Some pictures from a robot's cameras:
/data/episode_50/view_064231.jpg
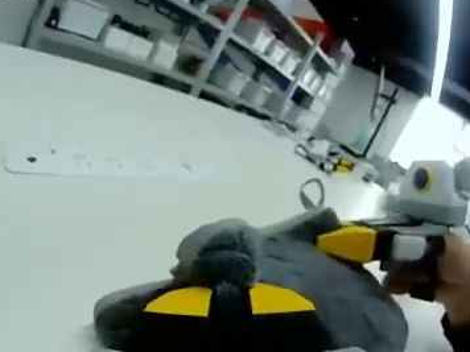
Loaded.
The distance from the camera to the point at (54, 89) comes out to 0.42 metres.
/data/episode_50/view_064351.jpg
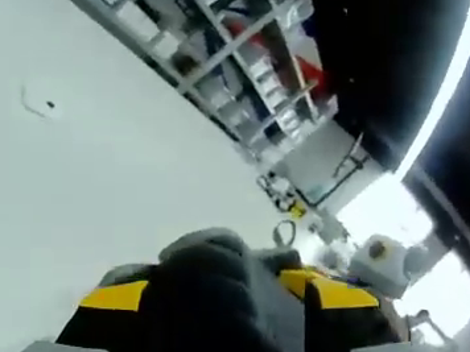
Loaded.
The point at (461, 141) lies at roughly 2.72 metres from the camera.
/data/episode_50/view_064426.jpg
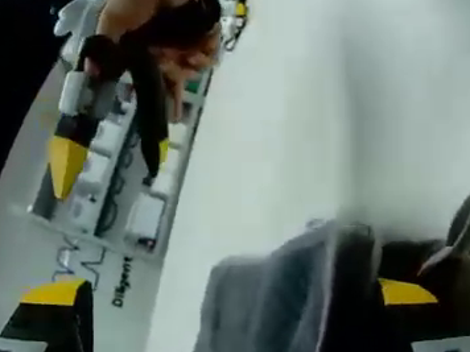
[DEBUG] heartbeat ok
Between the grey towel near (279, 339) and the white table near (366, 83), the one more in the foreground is the grey towel.
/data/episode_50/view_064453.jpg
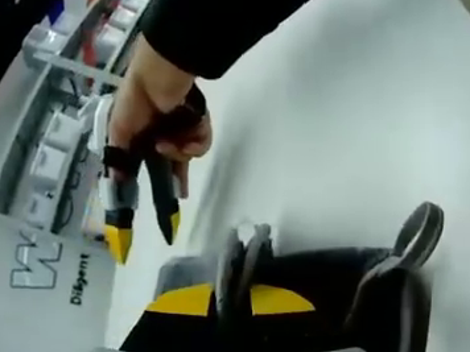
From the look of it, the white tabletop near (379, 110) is 0.14 metres from the camera.
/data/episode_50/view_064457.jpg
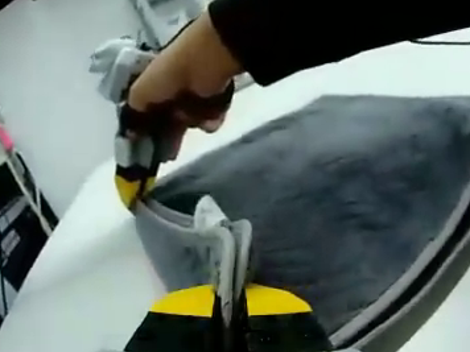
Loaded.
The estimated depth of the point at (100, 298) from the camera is 0.21 metres.
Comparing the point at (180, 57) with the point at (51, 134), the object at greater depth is the point at (51, 134).
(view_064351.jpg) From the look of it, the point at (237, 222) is 0.49 metres from the camera.
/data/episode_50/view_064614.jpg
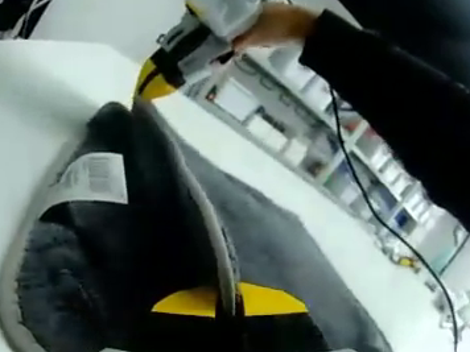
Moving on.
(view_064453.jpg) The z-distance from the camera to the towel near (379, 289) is 0.10 metres.
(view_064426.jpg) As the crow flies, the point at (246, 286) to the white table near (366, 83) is 0.21 metres.
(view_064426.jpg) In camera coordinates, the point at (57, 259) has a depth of 2.25 metres.
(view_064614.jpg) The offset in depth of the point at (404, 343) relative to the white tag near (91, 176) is 0.18 metres.
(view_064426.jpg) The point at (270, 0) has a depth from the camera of 0.65 metres.
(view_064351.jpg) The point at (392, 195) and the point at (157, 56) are 5.32 metres apart.
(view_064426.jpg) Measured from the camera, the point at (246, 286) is 0.26 metres away.
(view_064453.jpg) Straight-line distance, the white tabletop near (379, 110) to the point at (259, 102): 0.17 metres.
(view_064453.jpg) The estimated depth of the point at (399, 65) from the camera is 0.13 metres.
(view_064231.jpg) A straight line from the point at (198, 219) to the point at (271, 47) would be 3.00 metres long.
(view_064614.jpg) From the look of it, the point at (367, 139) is 3.14 metres from the camera.
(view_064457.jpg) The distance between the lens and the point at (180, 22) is 2.10 metres.
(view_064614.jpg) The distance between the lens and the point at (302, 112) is 3.13 metres.
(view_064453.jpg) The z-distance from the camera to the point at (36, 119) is 2.23 metres.
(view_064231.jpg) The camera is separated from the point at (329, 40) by 4.43 metres.
